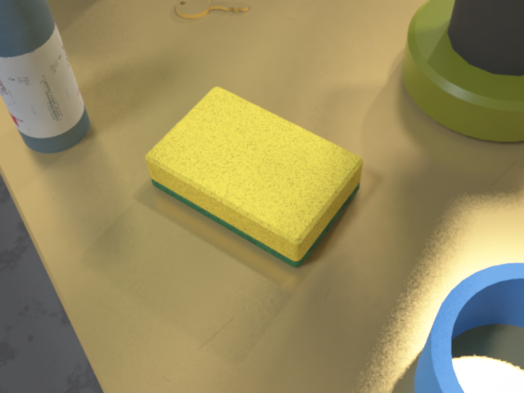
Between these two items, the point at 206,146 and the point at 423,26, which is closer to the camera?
the point at 206,146

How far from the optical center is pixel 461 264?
37.1 centimetres

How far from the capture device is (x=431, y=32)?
0.428 metres

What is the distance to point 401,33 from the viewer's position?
48.0 centimetres

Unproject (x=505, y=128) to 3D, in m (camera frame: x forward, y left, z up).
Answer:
(0.405, -0.144, 0.040)

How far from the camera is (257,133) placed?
39.4 centimetres

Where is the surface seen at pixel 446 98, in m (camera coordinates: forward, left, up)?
(0.407, -0.110, 0.058)

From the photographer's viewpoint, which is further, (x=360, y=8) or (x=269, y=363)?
(x=360, y=8)

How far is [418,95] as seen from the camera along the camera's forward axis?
1.405ft

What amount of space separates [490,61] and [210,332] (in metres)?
0.224

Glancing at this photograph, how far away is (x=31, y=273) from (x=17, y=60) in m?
0.946

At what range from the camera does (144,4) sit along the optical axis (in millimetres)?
508

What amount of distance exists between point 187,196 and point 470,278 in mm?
163

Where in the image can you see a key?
[204,7]

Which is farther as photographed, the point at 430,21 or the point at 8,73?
the point at 430,21

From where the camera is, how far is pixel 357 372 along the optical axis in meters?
0.337

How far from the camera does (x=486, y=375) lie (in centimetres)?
33.4

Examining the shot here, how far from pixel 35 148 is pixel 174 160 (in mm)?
101
